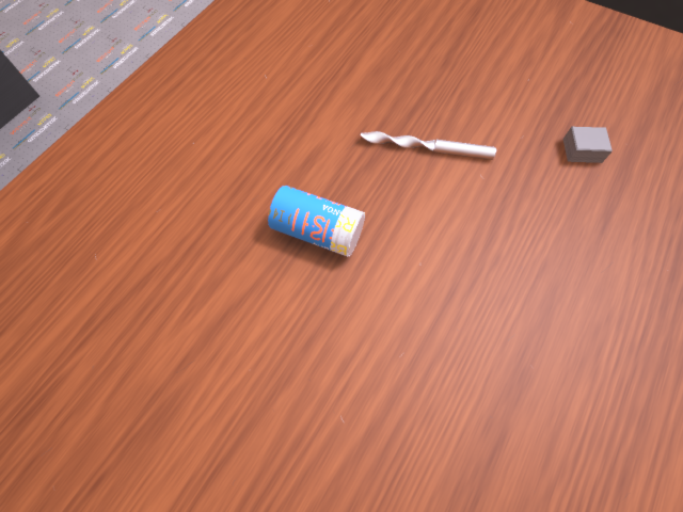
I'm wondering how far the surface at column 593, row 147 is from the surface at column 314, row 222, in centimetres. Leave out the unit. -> 23
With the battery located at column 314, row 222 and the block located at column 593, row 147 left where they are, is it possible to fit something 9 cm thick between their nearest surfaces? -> yes
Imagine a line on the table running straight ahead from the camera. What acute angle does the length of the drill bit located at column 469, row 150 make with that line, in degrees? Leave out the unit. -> 79
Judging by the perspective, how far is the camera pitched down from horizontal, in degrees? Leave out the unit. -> 65
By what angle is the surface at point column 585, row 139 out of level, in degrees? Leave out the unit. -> 0
